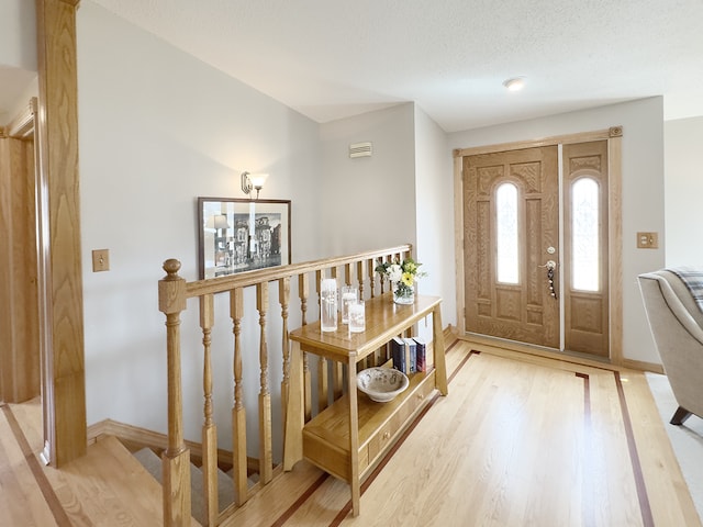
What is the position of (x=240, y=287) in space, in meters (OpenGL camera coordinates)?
(-0.47, -0.10, -1.42)

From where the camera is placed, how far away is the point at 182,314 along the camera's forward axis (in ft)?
8.16

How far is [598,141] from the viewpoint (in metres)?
3.05

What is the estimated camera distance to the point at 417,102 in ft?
9.93

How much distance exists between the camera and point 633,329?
2.98 meters

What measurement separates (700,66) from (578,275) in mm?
1738

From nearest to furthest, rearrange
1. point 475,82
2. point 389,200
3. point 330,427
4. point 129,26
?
point 330,427 → point 129,26 → point 475,82 → point 389,200

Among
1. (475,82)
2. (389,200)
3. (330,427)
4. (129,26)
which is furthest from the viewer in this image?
(389,200)

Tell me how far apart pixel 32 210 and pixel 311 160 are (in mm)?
2315

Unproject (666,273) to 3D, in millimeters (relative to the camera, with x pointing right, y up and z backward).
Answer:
(2106, -70, -2268)

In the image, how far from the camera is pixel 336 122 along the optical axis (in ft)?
11.7

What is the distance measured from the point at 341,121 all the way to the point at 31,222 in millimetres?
2721

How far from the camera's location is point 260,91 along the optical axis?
3092mm

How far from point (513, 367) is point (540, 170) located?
6.21 feet

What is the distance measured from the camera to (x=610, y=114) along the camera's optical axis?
9.75 ft

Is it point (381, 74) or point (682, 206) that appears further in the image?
point (682, 206)

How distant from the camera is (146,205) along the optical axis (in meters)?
2.30

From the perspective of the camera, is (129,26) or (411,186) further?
(411,186)

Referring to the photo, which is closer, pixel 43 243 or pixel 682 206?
pixel 43 243

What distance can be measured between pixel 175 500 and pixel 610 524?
5.81ft

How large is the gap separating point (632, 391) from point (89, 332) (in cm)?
378

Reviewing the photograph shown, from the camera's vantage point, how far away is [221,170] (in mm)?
2783

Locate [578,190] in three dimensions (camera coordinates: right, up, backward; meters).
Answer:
(2.12, 0.68, -3.17)
